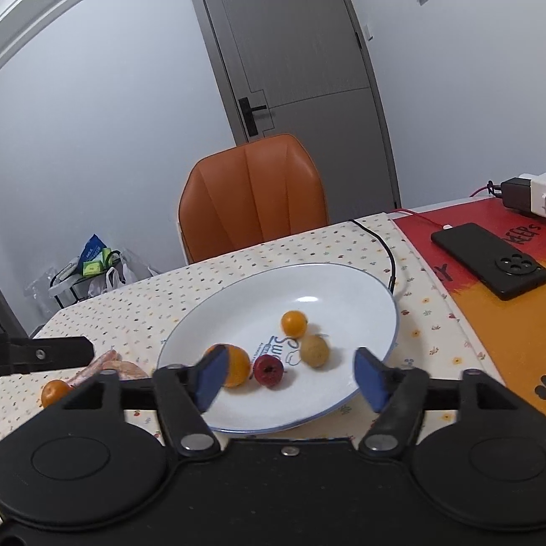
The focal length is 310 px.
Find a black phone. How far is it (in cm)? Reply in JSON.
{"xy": [492, 261], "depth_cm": 29.4}
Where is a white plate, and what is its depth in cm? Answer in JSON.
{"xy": [357, 294], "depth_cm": 28.2}
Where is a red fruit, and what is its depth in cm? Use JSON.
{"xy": [268, 371], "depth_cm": 23.7}
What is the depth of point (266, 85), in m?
1.547
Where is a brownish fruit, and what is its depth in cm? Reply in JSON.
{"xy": [314, 350], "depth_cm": 24.0}
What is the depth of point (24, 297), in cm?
205.6
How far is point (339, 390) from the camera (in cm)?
21.1
